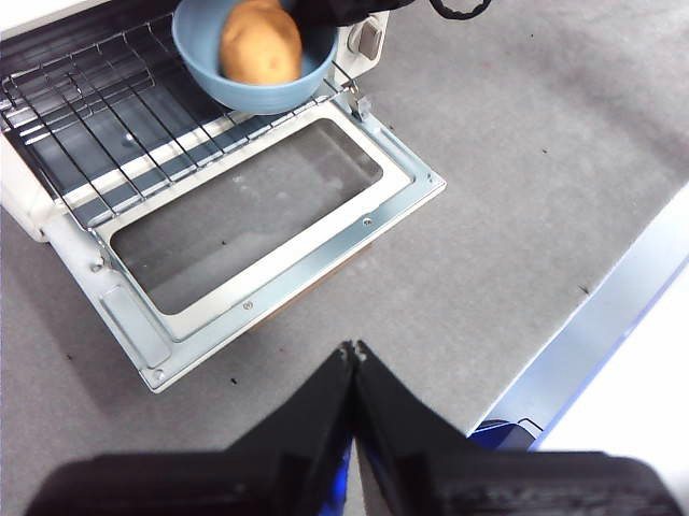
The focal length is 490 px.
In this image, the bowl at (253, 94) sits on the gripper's left.
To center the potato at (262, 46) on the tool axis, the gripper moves 6.5 cm left and 9.0 cm up.
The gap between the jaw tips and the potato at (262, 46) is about 29.2 cm.
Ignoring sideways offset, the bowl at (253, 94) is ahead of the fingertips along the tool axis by 25.6 cm.
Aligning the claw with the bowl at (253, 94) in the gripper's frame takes 7.0 cm left and 5.9 cm up.
